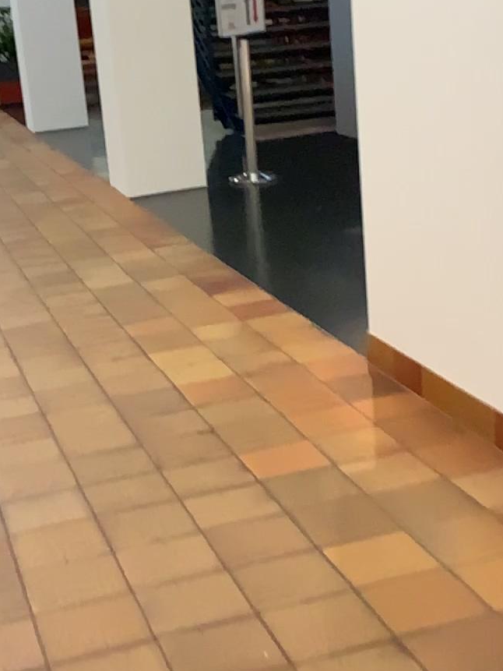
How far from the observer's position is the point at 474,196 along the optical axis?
147 inches

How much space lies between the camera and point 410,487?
144 inches

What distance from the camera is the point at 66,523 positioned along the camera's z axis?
3605 mm

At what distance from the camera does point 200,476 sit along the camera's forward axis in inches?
152

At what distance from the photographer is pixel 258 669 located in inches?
108

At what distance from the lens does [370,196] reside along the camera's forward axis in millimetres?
4432

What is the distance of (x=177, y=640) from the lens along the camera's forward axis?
291cm

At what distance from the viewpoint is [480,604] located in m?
2.94
